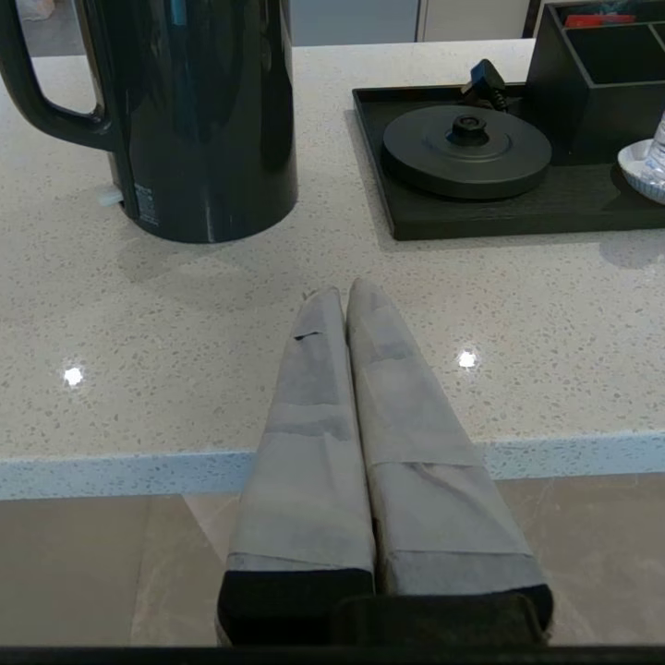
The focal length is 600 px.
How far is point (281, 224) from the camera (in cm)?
46.8
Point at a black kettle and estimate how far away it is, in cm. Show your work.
Location: (187, 121)
Opposite edges: (29, 121), (293, 121)
Span in pixels = 293 - 29 = 264 px
True span ≈ 17.7 cm
Distance = focal length * true span / span in pixels = 600 * 17.7 / 264 = 40.2 cm
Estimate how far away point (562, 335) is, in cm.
37.2
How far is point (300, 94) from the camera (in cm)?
64.3
